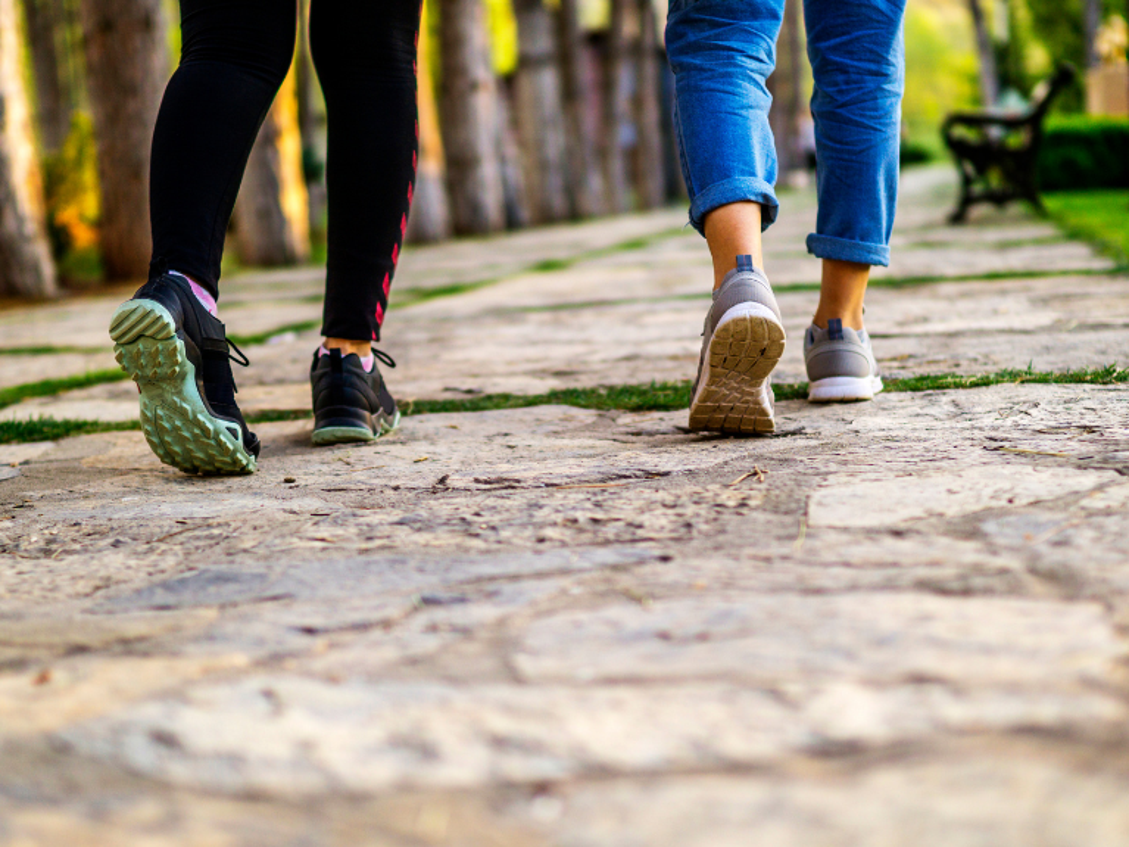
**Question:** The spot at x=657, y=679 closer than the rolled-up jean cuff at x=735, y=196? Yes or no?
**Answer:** Yes

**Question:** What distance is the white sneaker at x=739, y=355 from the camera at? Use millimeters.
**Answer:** 2067 millimeters from the camera.

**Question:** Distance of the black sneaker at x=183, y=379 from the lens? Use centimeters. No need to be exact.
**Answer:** 204 centimeters, roughly.

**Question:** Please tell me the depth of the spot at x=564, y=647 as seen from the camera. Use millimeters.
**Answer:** It's about 1499 millimeters away.

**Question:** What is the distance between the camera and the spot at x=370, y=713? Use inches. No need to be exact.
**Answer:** Around 56 inches.

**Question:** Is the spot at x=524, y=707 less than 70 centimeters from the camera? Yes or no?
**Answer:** No

